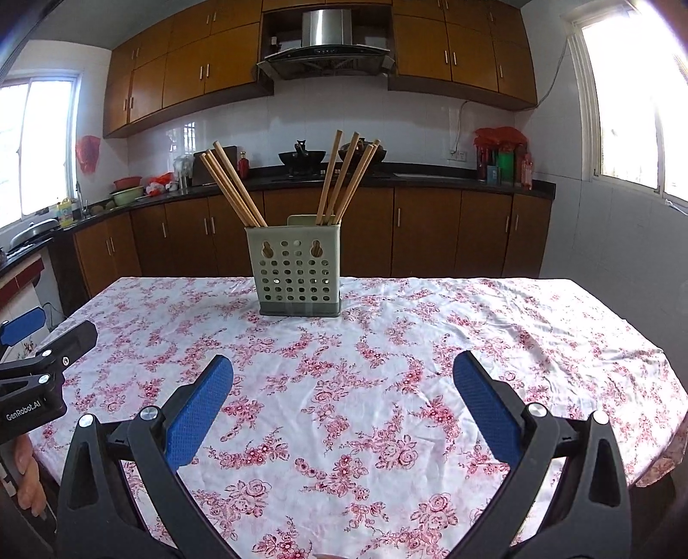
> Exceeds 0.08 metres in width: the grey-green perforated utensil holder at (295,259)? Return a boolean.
True
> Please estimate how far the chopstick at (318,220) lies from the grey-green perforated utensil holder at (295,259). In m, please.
~0.064 metres
